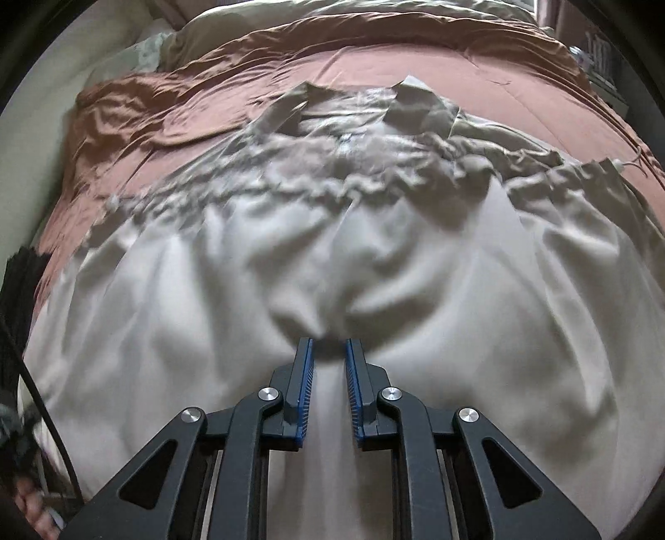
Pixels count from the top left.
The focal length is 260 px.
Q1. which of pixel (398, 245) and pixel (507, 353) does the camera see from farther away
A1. pixel (398, 245)

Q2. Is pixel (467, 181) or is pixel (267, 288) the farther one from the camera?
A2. pixel (467, 181)

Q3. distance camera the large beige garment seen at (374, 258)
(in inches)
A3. 5.5 in

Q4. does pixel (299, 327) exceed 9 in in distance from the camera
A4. no

